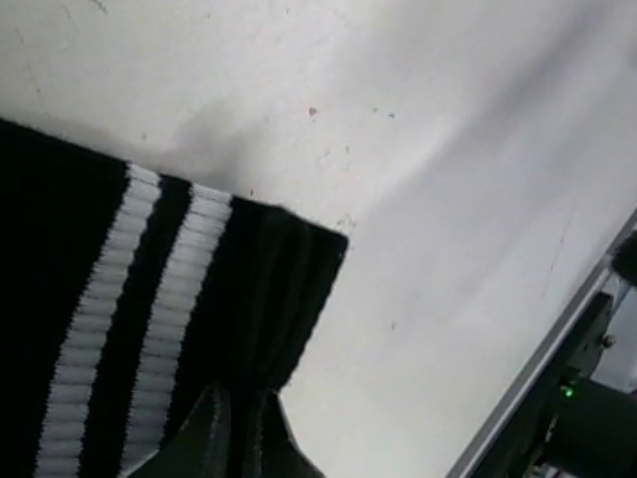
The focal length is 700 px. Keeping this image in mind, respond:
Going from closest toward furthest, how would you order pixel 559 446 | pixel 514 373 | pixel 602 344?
pixel 514 373
pixel 559 446
pixel 602 344

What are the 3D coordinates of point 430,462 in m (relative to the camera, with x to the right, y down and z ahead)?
(0.054, 0.109, 0.334)

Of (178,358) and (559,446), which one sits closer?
(178,358)

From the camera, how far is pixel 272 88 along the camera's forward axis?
6.64 inches

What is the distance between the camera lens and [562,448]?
0.432 m

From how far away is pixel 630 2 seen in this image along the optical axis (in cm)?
37.5

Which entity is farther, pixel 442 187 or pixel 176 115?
pixel 442 187

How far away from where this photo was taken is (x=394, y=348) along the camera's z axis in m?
0.263

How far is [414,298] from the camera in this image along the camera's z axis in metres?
0.265

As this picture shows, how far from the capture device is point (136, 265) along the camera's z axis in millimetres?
130

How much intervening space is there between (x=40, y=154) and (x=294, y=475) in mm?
67

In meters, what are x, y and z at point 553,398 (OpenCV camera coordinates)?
(0.147, 0.100, 0.439)

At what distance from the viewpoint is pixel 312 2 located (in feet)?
0.565

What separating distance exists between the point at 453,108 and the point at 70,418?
0.170 metres

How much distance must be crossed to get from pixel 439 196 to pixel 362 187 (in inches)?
2.11

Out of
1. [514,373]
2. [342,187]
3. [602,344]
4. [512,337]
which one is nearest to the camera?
[342,187]

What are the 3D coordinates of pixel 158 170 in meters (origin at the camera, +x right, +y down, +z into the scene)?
(-0.033, -0.014, 0.145)

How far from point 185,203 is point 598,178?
345 millimetres

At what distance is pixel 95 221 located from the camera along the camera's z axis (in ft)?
0.407

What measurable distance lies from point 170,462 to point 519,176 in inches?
10.02

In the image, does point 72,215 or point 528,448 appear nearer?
point 72,215

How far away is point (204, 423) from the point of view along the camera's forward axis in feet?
0.373

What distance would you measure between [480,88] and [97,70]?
0.543ft
